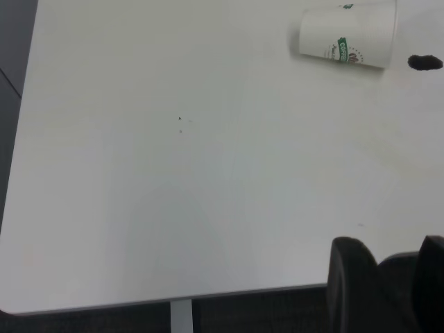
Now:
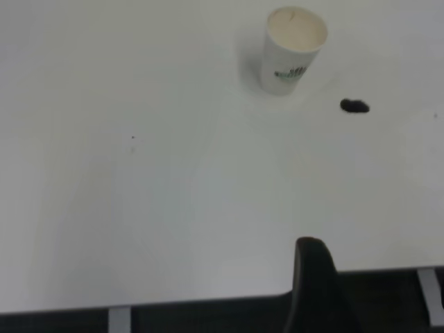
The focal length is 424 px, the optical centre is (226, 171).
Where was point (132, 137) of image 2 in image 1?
[182, 122]
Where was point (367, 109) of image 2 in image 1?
[440, 65]
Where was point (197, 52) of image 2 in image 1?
[242, 27]
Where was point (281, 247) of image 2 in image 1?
[356, 225]
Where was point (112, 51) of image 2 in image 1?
[155, 38]
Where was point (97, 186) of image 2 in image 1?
[149, 174]
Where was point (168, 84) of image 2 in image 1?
[214, 63]
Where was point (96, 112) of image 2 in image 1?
[143, 100]
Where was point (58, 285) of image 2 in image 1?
[117, 279]
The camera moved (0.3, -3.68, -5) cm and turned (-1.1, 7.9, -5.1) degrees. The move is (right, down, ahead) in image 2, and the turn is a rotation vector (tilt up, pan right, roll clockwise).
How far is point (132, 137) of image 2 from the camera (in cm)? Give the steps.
In image 1: (182, 122)
Lens distortion: small
Without the rotation = (182, 122) rotated by (1.1, -7.9, 5.1) degrees = (127, 106)
Shift in y = 106 - 137 = -31 px
Pixels from centre = 106 - 171 = -65 px
Depth = (focal length * move down - pixels from centre * move ahead) / shift = (424 * (-3.68) - (-65) * (-5)) / (-31) = (-1560.32 - 325) / (-31) = -1885.32 / (-31) = 60.8 cm
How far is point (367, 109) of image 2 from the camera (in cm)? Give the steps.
In image 1: (440, 65)
Lens distortion: small
Without the rotation = (440, 65) rotated by (1.1, -7.9, 5.1) degrees = (380, 79)
Shift in y = 79 - 109 = -30 px
Pixels from centre = 79 - 171 = -92 px
Depth = (focal length * move down - pixels from centre * move ahead) / shift = (424 * (-3.68) - (-92) * (-5)) / (-30) = (-1560.32 - 460) / (-30) = -2020.32 / (-30) = 67.3 cm
